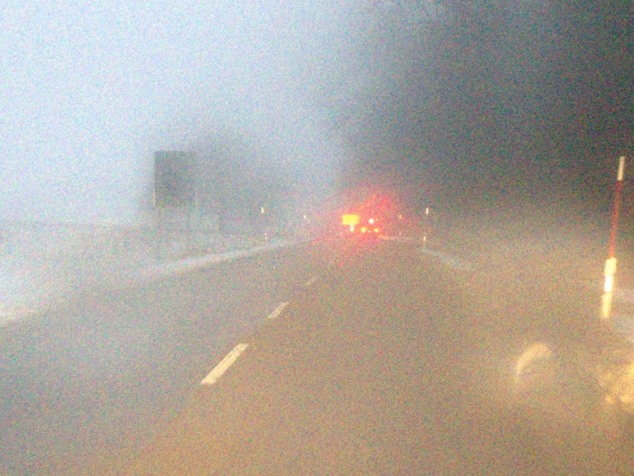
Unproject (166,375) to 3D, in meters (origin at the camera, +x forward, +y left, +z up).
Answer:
(10.51, 1.39, -1.21)

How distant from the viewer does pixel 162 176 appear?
41449mm

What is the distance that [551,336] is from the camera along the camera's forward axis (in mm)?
14140

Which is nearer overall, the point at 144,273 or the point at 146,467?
the point at 146,467

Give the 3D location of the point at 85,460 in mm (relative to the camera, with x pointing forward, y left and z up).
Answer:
(6988, 1409, -1289)

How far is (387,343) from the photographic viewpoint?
13.0 m

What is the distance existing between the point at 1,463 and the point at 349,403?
10.1ft

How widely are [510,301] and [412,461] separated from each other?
13.0 meters

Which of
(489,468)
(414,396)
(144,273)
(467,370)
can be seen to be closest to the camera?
(489,468)

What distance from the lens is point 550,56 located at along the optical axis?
26.2m

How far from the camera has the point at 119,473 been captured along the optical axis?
6708mm

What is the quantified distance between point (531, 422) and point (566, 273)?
7028 millimetres

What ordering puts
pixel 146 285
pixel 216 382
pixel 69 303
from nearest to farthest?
1. pixel 216 382
2. pixel 69 303
3. pixel 146 285

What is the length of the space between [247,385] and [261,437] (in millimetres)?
2338

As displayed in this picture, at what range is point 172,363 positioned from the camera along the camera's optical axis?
36.5 ft

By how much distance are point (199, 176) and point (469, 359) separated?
30.4 metres

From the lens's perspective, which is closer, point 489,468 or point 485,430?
point 489,468

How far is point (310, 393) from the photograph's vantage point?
9512mm

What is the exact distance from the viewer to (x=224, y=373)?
10617 mm

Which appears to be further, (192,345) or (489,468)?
(192,345)

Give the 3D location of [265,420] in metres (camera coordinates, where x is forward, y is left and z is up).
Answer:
(8.26, 0.37, -1.26)

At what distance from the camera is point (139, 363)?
438 inches

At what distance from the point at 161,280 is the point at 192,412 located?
641 inches
